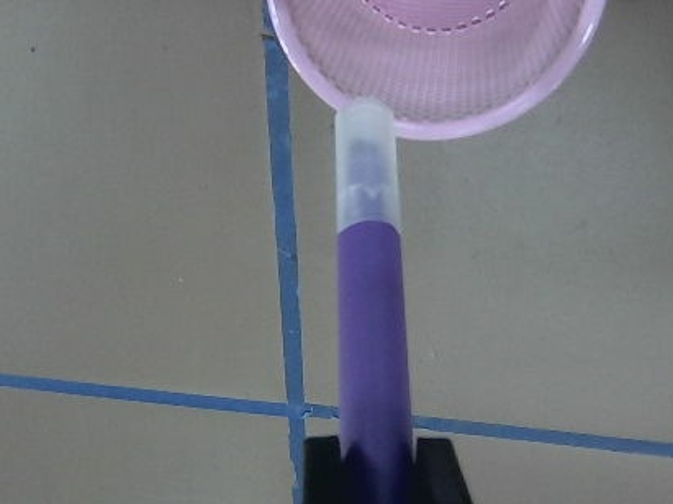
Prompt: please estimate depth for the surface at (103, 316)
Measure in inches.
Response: 15.6

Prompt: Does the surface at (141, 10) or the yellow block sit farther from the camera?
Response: not found

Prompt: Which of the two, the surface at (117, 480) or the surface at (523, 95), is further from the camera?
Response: surface at (117, 480)

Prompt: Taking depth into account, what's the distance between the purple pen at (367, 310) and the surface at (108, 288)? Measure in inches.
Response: 9.9

